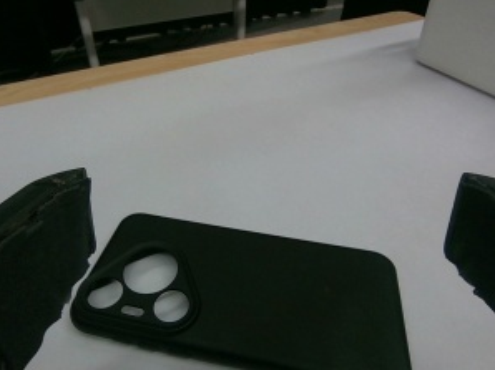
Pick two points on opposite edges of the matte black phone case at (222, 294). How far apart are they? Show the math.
Real size ≈ 16.1 cm
Edges: (92, 273), (403, 324)
Apparent size = √((403 − 92)² + (324 − 273)²) = 315 px
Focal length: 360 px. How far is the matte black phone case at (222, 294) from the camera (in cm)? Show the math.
Depth = focal length × real size ÷ apparent size = 360 × 16.1 ÷ 315 = 18.4 cm
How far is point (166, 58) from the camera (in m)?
0.48
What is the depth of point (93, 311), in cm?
17.7
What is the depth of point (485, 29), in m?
0.36
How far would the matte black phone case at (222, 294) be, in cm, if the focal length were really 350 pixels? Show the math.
Depth = focal length × real size ÷ apparent size = 350 × 16.1 ÷ 315 = 17.9 cm
